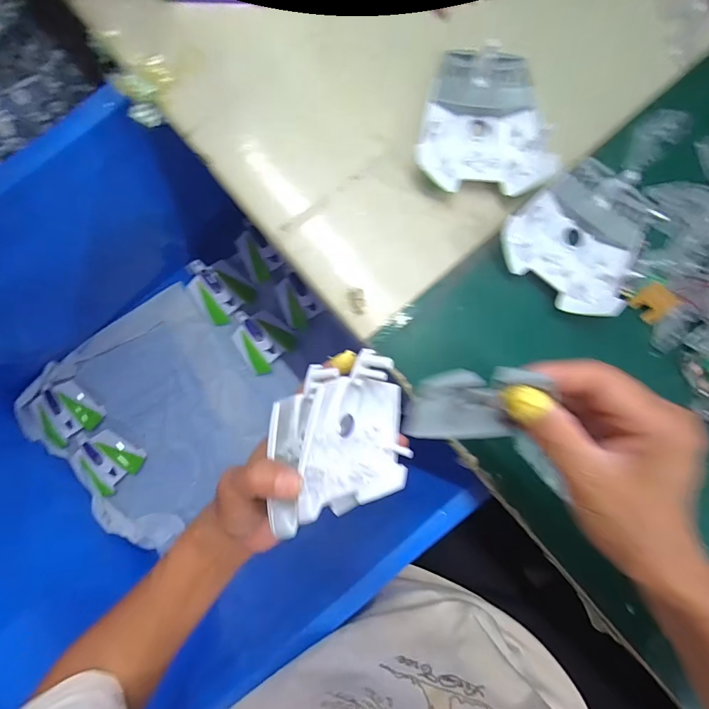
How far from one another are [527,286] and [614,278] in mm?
65

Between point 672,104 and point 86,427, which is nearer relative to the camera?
point 672,104

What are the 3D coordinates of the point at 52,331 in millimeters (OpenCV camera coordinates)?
(-459, -36, 596)

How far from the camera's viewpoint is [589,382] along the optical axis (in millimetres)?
200

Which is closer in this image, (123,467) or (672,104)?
(672,104)

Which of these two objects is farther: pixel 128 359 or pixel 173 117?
pixel 128 359

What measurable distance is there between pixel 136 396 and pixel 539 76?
27.08 inches

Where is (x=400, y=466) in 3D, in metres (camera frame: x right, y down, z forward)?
(0.034, 0.084, 0.295)

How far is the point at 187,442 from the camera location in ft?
2.224

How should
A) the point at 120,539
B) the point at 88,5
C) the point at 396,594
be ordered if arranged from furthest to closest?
the point at 120,539 > the point at 396,594 > the point at 88,5

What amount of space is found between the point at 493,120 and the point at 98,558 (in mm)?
747

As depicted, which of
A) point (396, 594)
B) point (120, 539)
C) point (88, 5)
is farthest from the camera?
point (120, 539)

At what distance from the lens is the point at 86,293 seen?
1.936ft

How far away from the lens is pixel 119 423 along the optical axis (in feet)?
2.167

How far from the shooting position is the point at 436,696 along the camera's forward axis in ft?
0.996

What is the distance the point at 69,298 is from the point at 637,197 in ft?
2.287

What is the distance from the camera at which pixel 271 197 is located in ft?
1.007

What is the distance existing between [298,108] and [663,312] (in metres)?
0.336

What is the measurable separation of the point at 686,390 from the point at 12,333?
2.576ft

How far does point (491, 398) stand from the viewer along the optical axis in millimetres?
209

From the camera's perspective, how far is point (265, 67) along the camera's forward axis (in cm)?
32.0

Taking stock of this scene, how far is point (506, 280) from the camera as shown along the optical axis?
0.313m

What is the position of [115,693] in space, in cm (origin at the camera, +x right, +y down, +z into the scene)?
(-15.8, 22.5, 26.1)
